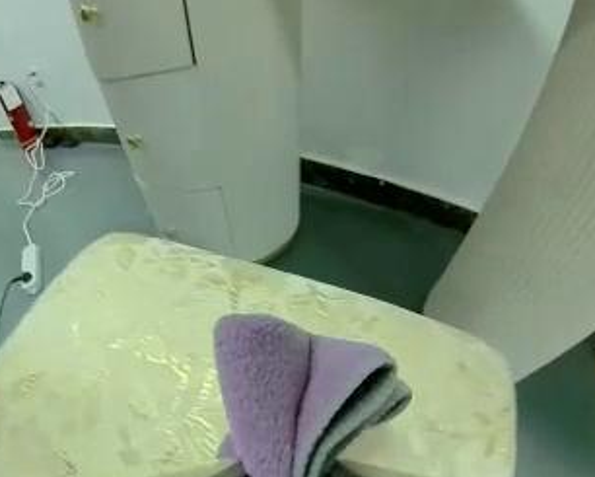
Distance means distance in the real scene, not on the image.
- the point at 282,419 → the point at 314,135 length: 93 centimetres.
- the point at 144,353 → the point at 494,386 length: 20 centimetres.
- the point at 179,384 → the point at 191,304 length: 5 centimetres.
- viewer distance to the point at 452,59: 63 centimetres.
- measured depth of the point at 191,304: 17 centimetres.
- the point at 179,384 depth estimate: 13 centimetres.
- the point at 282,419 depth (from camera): 8 centimetres.
